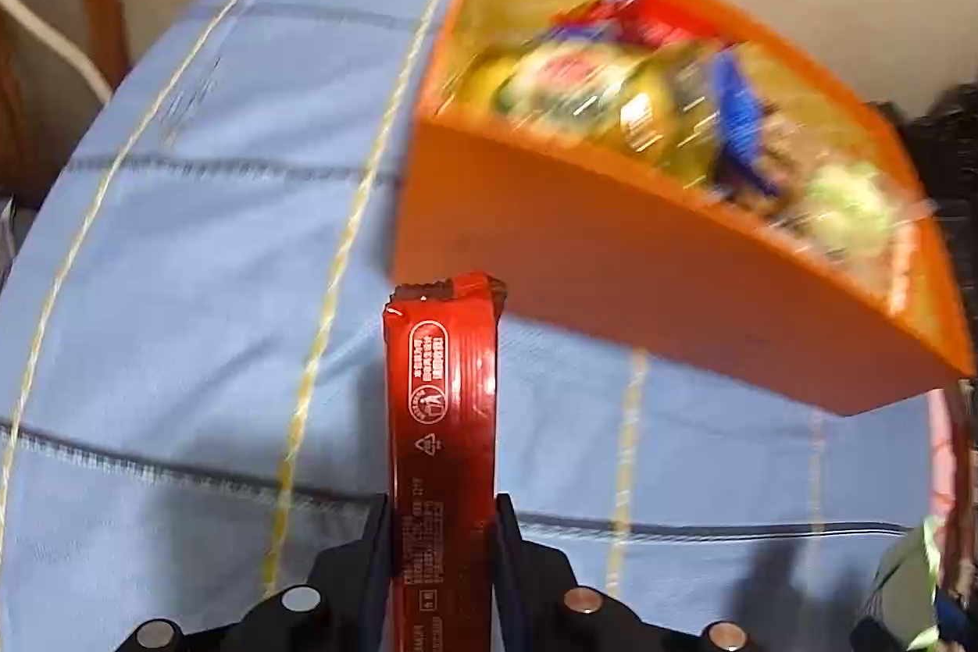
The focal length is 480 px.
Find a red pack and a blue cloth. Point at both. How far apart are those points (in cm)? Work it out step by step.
Red pack: at (438, 326), depth ≈ 11.8 cm
Blue cloth: at (768, 506), depth ≈ 24.2 cm
Gap across the image ≈ 22.2 cm
Depth gap = 24.2 − 11.8 = 12.4 cm
Distance = √(gap across the image² + depth gap²) = √(22.2² + 12.4²) = 25.4 cm
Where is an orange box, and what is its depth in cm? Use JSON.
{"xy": [599, 245], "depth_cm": 15.8}
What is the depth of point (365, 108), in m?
0.26
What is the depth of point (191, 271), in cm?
22.2
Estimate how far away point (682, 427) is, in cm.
24.3
